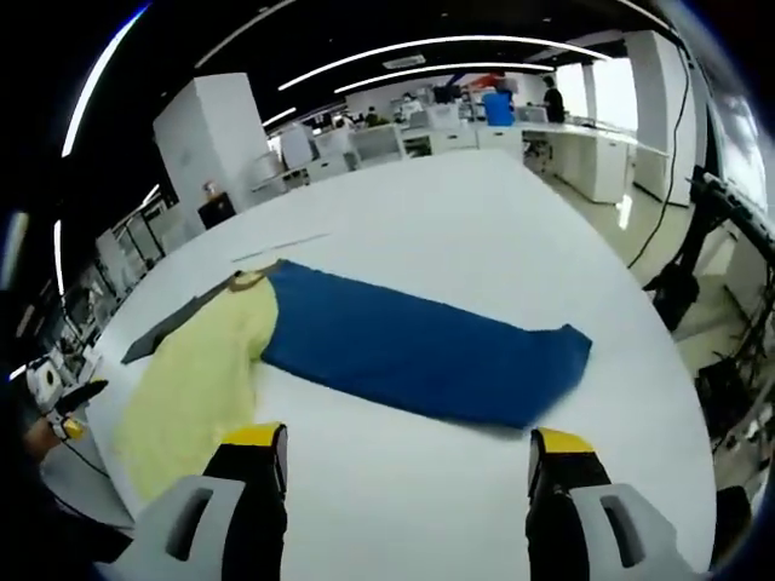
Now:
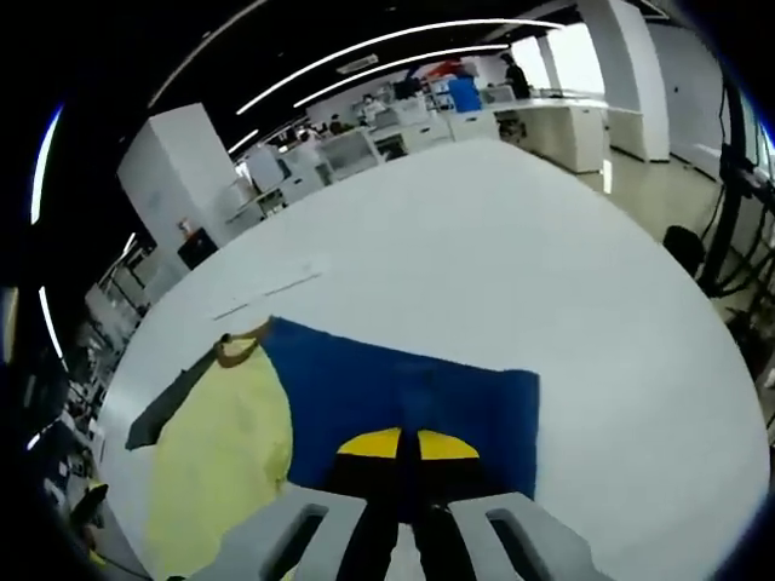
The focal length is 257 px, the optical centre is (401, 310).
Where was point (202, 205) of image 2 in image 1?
[230, 171]
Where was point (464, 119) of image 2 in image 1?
[492, 132]
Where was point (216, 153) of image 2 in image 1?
[252, 123]
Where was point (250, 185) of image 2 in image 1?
[279, 160]
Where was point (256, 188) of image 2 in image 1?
[284, 163]
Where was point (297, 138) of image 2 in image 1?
[332, 123]
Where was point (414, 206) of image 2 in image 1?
[413, 196]
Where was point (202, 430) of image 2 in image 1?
[203, 335]
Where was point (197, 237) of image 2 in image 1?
[219, 200]
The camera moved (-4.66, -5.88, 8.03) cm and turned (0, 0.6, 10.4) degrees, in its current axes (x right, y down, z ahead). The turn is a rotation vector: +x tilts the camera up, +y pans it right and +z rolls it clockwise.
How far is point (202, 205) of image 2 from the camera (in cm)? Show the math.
Same point in image 1: (230, 171)
Lens distortion: too large to triangulate
Estimated depth ~ 195.7 cm
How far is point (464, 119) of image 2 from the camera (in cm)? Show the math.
Same point in image 1: (492, 132)
Lens distortion: too large to triangulate
Estimated depth ~ 159.4 cm
